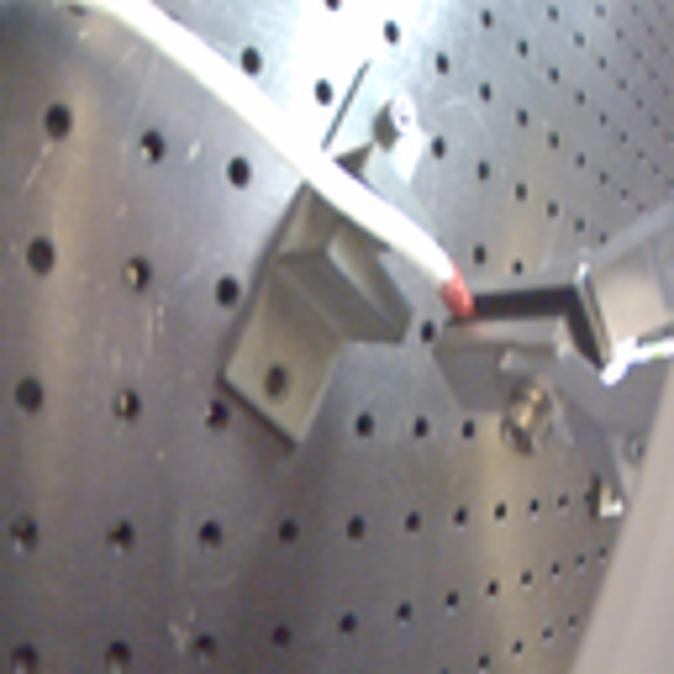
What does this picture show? It shows a close view of a perforated metal surface with bent metal pieces and a white, red-tipped cable or tube over it.
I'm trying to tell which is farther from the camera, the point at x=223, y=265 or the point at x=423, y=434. the point at x=423, y=434
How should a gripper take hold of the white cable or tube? Gently, without crushing or sharply bending it.
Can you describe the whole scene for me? A metal surface covered in rows of round holes fills the view, with bent metal pieces sitting on it. A white cable or tube with a reddish tip crosses from the upper left towards metal parts on the right. The image is slightly blurry, with a bright glare near the top.
